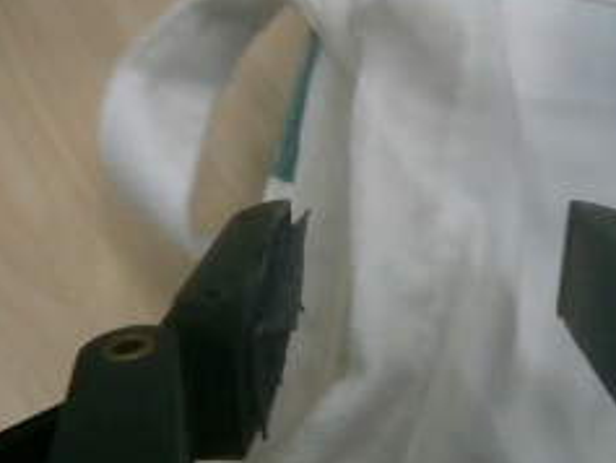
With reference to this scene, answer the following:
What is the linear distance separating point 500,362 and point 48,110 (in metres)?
0.151

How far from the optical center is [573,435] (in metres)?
0.111

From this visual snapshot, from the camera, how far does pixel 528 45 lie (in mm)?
163

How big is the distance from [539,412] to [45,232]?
0.134 metres

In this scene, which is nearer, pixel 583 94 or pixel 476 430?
pixel 476 430

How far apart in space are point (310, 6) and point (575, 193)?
0.295 ft

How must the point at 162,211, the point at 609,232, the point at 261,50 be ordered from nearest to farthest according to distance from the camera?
the point at 609,232
the point at 162,211
the point at 261,50

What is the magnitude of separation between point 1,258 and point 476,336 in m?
0.126

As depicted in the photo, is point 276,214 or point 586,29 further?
point 586,29

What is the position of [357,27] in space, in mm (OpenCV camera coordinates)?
(14, -56, 152)

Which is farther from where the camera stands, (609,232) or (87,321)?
(87,321)

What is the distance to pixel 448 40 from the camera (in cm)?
14.8

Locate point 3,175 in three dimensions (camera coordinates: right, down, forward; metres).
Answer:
(-0.087, -0.016, 0.173)

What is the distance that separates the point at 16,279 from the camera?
159 mm

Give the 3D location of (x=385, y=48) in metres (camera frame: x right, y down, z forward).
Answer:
(0.021, -0.048, 0.145)

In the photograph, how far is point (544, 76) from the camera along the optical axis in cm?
16.1

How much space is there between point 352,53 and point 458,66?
1.14 inches

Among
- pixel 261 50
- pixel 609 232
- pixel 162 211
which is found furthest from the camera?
pixel 261 50

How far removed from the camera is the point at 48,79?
0.616 feet

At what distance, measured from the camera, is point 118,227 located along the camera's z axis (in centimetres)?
16.4

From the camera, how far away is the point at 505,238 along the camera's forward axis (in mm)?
126

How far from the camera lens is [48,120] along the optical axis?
181 millimetres

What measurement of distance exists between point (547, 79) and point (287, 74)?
3.21 inches
